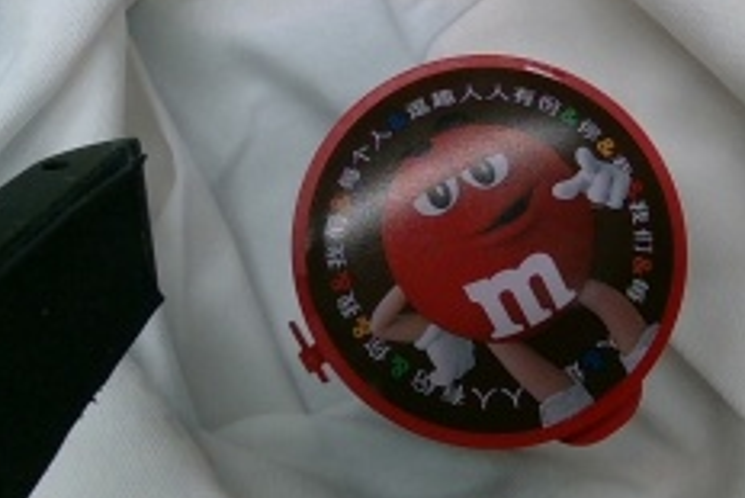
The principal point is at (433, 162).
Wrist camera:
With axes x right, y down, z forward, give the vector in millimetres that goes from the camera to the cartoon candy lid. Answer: [9, 13, 109]
